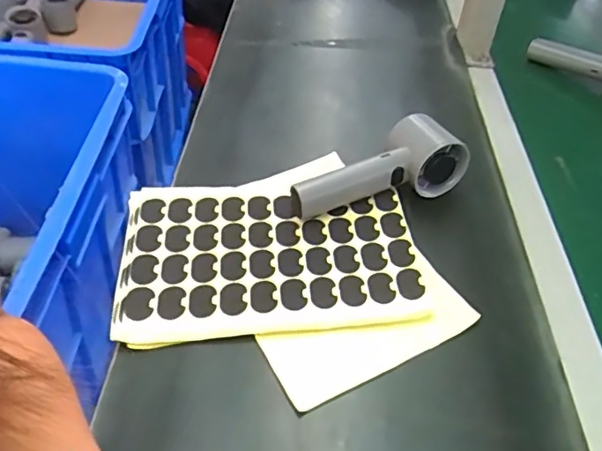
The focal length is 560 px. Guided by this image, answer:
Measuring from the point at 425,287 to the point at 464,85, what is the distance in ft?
1.09

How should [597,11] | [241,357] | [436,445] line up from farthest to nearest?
1. [597,11]
2. [241,357]
3. [436,445]

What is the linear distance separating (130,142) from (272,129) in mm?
357

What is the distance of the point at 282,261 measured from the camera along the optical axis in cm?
44.2

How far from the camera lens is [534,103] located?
0.75m

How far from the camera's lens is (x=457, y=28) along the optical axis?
75.3 cm

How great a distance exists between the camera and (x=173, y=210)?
48.7cm

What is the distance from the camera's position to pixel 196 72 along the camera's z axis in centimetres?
143.5

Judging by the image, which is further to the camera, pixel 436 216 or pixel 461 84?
pixel 461 84

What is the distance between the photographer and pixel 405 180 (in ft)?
1.61

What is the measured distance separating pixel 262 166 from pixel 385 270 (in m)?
0.18

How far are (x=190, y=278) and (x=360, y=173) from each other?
165mm

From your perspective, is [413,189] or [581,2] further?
[581,2]

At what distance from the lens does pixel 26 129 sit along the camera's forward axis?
0.86 metres

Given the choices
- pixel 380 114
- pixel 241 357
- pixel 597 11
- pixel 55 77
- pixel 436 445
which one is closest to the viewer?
pixel 436 445

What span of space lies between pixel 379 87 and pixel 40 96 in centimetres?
49.9

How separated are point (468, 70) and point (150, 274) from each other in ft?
1.51

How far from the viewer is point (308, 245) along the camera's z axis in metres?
0.45

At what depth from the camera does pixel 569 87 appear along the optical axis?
699 millimetres

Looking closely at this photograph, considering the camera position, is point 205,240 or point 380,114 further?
point 380,114

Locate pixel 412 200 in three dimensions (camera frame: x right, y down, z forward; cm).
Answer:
(10.1, -2.3, 50.4)

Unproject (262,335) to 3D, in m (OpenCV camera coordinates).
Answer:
(-0.027, 0.077, 0.394)

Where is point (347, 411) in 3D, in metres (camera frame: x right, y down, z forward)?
(0.030, 0.119, 0.357)
